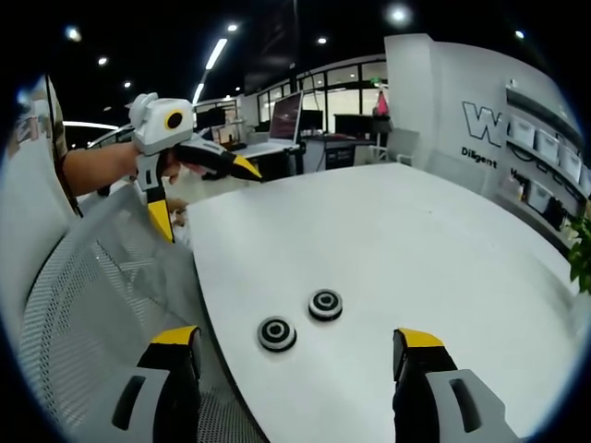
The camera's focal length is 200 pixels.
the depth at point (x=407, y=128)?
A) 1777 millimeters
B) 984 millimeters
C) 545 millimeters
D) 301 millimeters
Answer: A)
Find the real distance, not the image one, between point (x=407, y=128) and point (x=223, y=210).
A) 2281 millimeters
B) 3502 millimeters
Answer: A)
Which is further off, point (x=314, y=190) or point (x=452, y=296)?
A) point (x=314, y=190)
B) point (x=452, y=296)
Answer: A)
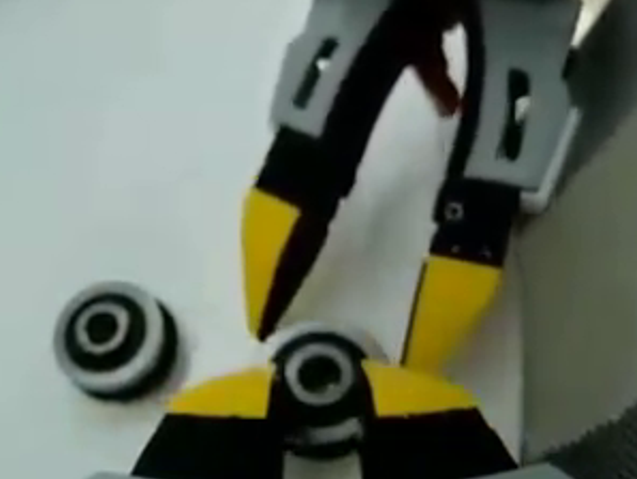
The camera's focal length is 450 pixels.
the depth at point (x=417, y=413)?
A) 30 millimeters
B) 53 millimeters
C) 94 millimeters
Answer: C)
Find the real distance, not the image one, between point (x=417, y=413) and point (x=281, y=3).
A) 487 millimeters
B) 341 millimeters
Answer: B)
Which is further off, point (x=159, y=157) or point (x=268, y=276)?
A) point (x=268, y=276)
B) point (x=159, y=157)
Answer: B)
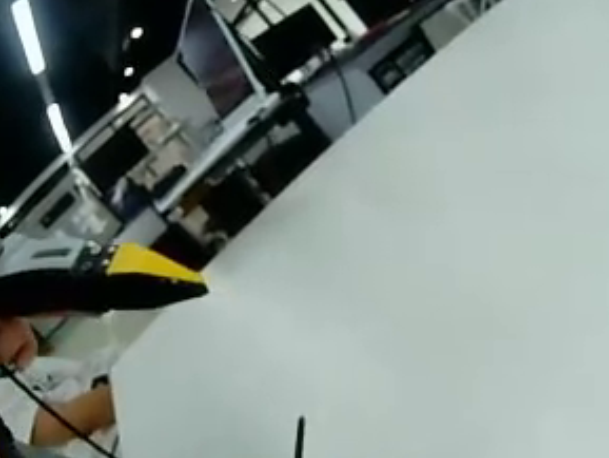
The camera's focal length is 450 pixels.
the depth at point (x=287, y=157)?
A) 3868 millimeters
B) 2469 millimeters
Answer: B)
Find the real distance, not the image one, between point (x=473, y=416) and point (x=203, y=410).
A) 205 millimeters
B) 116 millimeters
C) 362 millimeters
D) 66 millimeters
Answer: A)
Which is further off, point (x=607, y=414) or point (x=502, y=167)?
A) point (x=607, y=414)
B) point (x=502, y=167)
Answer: B)
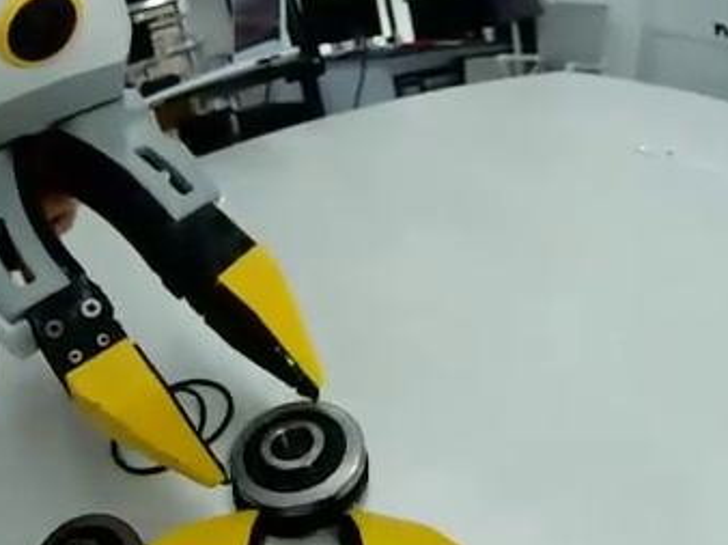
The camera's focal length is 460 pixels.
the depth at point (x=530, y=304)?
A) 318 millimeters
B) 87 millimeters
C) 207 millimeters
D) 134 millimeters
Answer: C)
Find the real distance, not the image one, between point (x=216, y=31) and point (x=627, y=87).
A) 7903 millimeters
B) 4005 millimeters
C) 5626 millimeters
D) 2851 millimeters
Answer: B)
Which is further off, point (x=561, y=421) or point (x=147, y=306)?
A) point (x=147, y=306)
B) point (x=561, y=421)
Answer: A)
